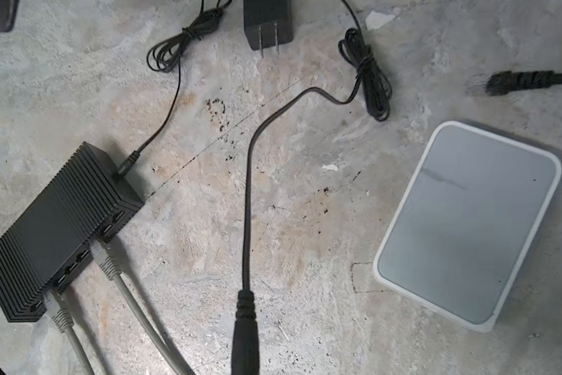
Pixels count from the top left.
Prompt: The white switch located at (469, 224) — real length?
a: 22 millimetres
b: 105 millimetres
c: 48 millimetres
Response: b

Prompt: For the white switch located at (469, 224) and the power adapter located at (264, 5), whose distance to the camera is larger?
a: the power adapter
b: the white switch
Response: a

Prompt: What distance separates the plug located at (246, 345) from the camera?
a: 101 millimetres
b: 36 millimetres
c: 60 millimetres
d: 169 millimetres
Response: a

